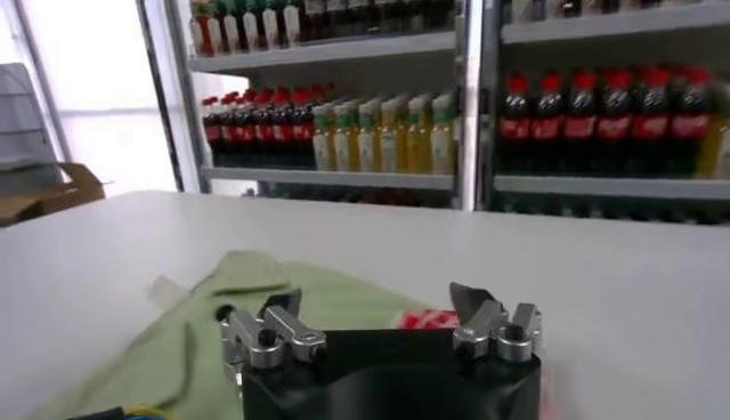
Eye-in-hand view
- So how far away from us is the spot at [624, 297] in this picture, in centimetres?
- 33.9 cm
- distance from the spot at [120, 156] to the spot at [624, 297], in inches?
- 113.3 in
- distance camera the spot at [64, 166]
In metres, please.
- 2.550 m
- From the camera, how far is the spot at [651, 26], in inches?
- 30.8 in
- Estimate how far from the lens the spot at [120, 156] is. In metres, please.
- 2.476 m
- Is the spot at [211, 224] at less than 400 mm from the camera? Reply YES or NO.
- NO
